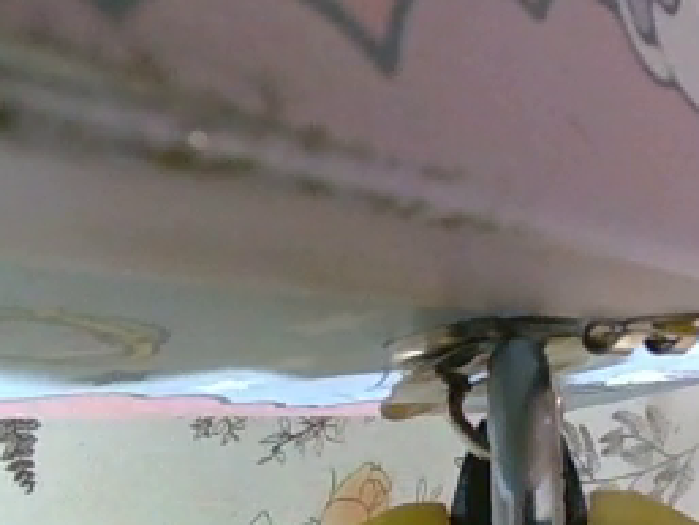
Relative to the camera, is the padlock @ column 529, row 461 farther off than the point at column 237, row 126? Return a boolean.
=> true
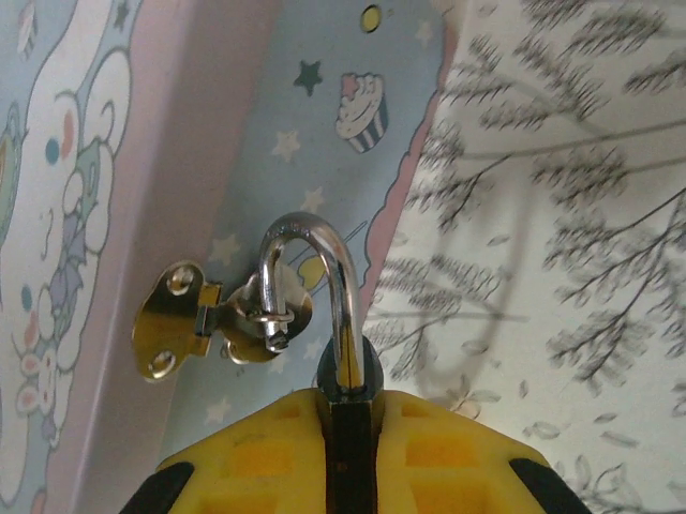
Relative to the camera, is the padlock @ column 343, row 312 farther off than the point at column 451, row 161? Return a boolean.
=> false
